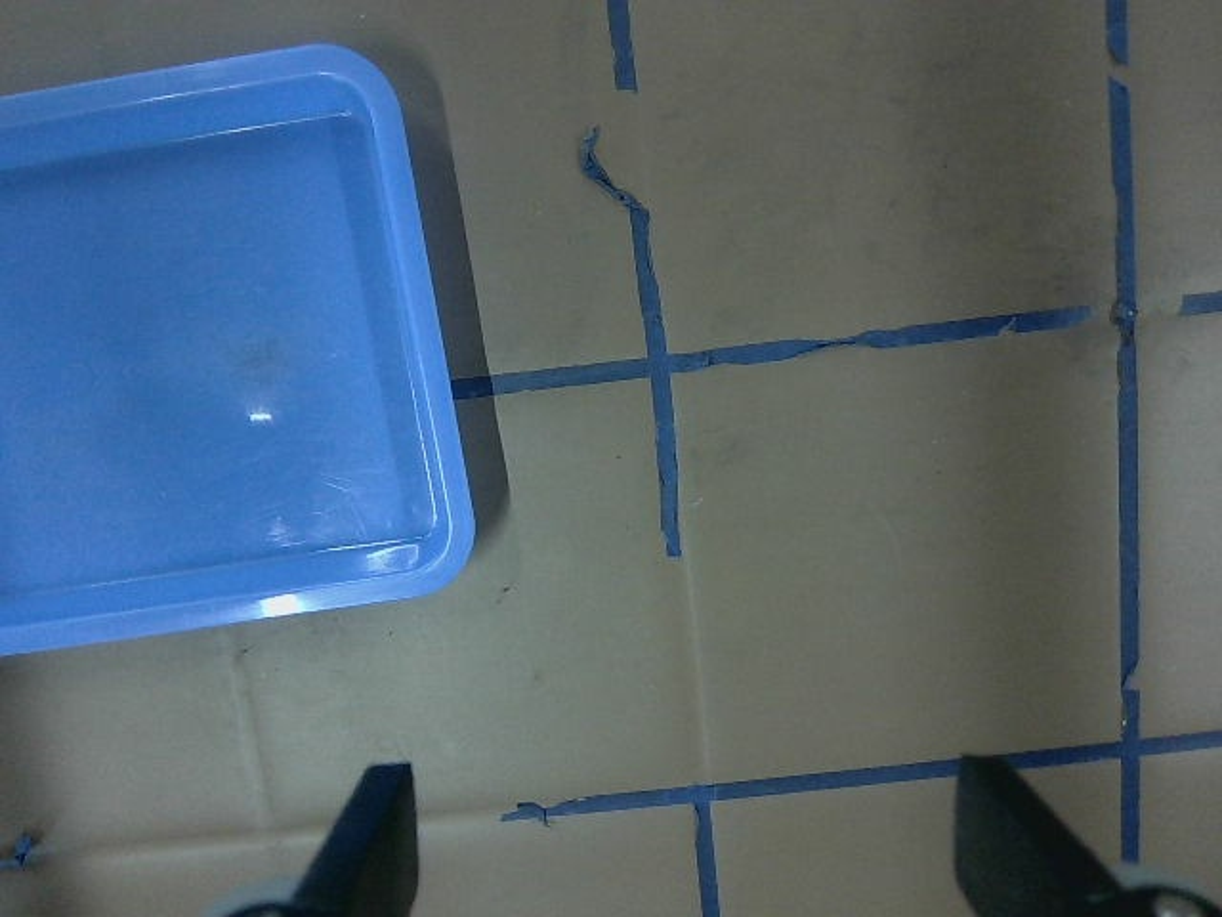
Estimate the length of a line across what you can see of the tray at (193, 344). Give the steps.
Real size ≈ 26.3 cm
Edges: (162, 69), (242, 621)
Apparent size = √((242 − 162)² + (621 − 69)²) = 558 px
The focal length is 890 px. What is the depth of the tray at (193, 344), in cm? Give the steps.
Depth = focal length × real size / apparent size = 890 × 26.3 / 558 = 41.9 cm
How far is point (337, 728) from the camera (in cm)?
49.2
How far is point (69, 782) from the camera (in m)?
0.50
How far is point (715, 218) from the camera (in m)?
0.44
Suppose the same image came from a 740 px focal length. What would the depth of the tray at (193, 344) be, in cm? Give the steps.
Depth = focal length × real size / apparent size = 740 × 26.3 / 558 = 34.9 cm
